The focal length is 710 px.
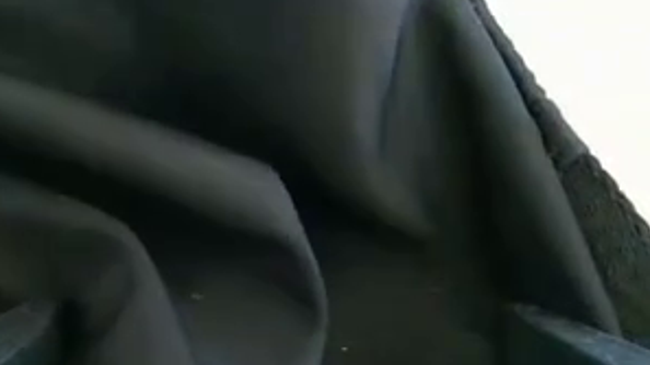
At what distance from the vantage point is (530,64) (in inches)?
7.16

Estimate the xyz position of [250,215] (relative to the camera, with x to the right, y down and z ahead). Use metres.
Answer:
(-0.012, 0.005, 0.108)

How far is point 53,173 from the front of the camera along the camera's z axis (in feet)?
0.342

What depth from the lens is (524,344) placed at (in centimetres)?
10.0

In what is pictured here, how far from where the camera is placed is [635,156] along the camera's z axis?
16.5 cm

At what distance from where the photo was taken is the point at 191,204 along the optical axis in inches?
4.18

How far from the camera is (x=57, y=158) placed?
0.103 meters

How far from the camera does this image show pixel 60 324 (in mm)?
97

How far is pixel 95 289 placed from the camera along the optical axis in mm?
99

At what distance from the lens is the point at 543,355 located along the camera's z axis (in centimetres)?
9.5
